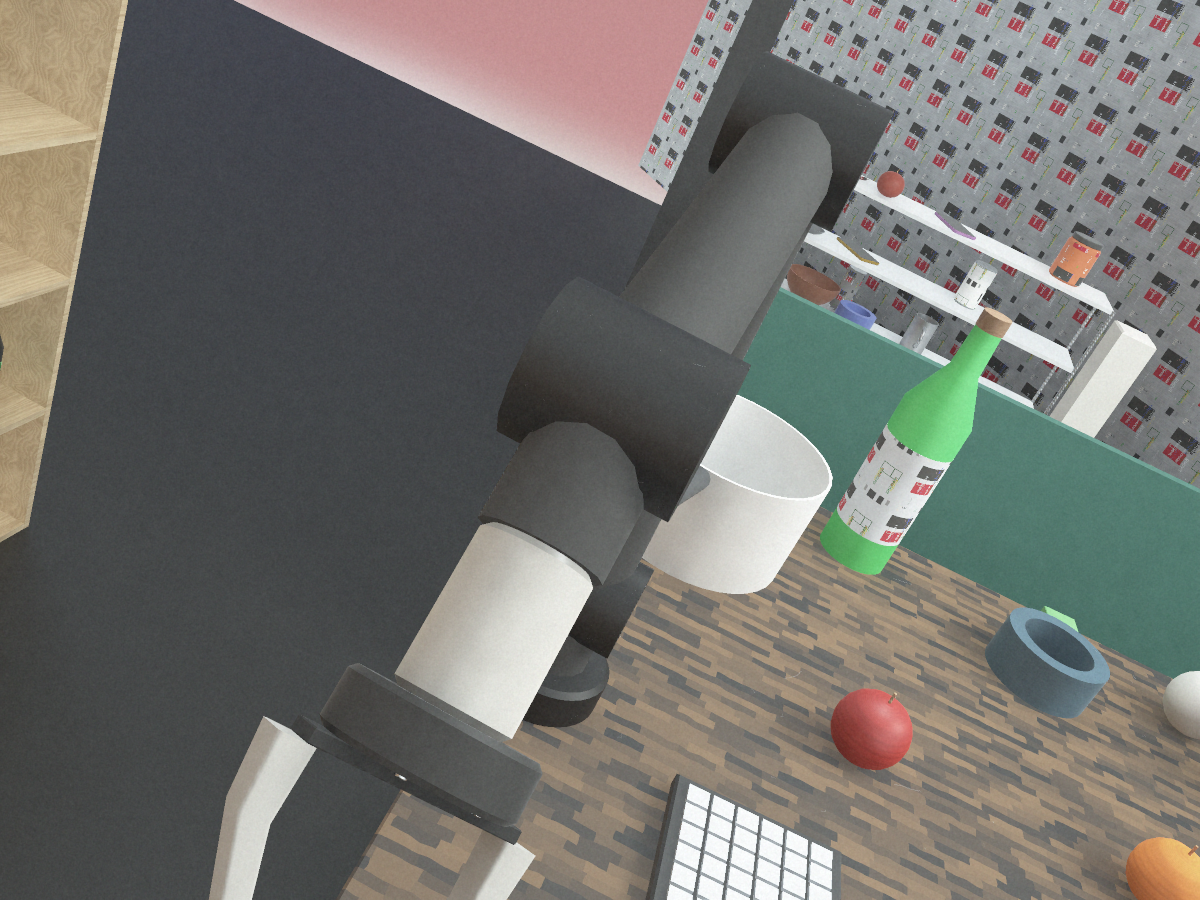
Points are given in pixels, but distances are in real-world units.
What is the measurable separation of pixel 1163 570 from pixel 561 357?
1.451m

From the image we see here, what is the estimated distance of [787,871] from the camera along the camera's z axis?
2.469 ft

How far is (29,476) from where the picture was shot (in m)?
1.950

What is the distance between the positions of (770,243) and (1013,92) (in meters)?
4.102

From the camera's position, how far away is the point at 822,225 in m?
0.620

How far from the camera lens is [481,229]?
4260 mm

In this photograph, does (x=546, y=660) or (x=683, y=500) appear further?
(x=683, y=500)

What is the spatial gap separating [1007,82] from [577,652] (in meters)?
4.007

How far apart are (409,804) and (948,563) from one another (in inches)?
45.81

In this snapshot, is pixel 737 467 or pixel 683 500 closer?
pixel 683 500

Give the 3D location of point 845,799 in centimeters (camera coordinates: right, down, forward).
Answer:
(19.1, 27.2, 86.7)

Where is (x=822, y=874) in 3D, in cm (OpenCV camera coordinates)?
(15.2, 29.0, 76.3)

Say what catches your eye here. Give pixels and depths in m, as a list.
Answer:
- bottle (911, 455): 1.128 m

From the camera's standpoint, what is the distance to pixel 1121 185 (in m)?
3.764

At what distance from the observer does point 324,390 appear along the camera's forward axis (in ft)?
9.223

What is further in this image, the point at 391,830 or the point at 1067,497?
the point at 1067,497

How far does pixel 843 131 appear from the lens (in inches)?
22.97

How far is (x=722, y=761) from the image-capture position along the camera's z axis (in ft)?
2.782
